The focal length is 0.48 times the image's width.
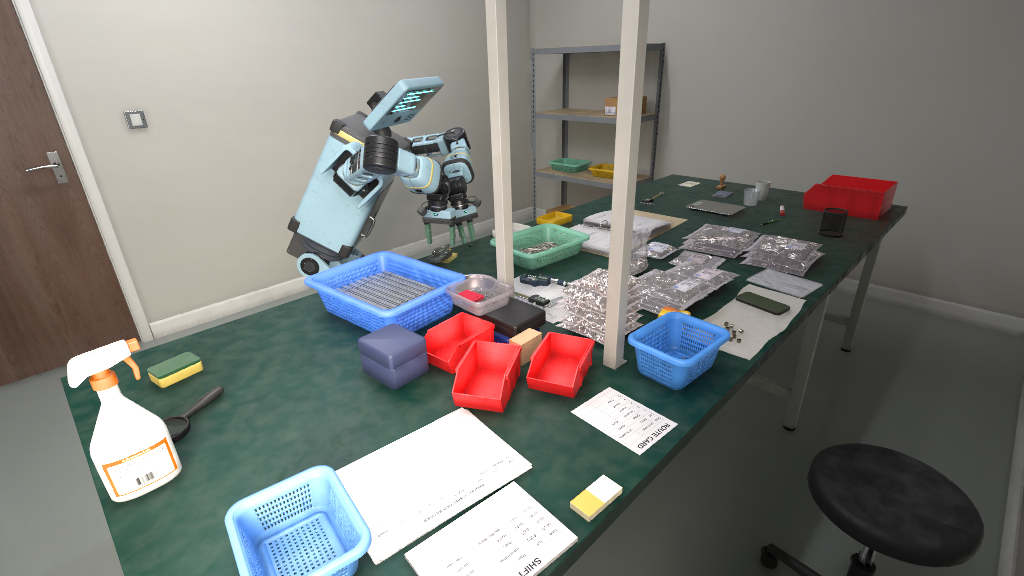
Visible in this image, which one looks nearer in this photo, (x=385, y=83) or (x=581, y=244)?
(x=581, y=244)

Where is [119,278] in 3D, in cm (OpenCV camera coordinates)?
(-212.7, -5.1, 272.9)

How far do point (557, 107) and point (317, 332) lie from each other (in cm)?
357.2

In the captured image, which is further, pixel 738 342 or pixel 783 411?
pixel 783 411

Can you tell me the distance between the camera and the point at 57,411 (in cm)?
232.5

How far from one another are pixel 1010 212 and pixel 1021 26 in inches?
34.71

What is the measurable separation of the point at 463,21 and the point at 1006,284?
378.8 centimetres

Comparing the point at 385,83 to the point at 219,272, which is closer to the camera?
the point at 219,272

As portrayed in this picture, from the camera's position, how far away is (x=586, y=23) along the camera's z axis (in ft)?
12.898

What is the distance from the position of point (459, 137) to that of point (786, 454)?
179.6 centimetres

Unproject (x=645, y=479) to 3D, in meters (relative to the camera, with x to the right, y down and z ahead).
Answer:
(0.232, 0.333, 0.875)

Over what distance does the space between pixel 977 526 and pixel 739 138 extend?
2835mm

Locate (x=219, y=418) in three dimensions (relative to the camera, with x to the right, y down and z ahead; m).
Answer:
(-0.607, 0.271, 1.044)

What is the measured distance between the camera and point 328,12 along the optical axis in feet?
10.254

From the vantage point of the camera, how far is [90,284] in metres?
2.655

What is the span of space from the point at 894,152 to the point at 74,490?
164.96 inches

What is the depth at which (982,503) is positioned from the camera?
171.6cm

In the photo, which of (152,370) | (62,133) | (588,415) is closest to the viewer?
(588,415)

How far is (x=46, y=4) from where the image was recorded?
2.265 m

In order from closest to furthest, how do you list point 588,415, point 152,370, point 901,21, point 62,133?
point 588,415
point 152,370
point 62,133
point 901,21

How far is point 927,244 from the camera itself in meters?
2.857

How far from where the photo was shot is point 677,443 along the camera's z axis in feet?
3.093

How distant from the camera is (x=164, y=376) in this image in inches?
44.99
